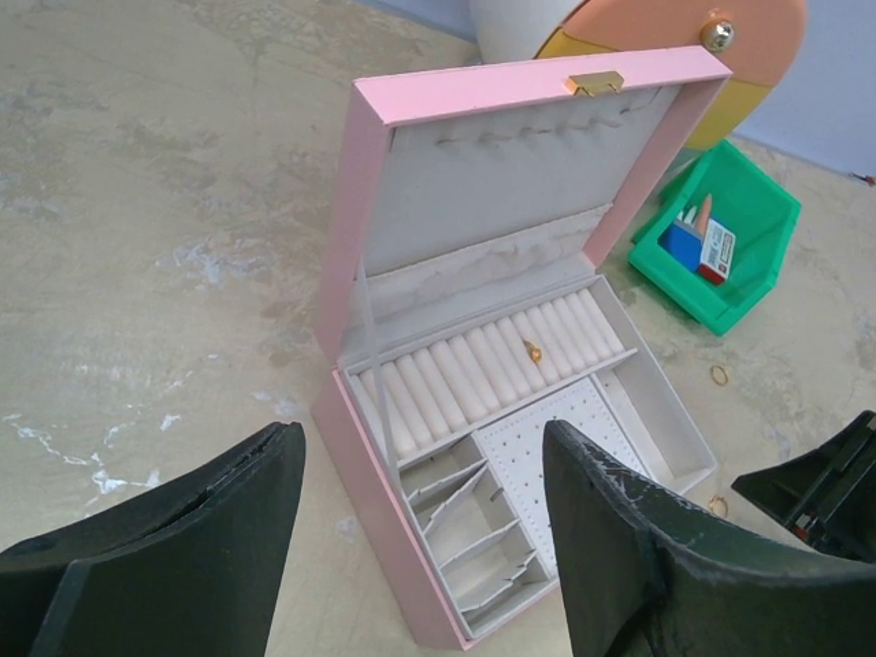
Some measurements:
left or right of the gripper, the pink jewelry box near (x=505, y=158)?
Right.

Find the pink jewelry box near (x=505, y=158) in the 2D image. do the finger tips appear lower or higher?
Lower.

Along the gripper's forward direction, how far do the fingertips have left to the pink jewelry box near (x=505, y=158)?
Around 19.1 cm.

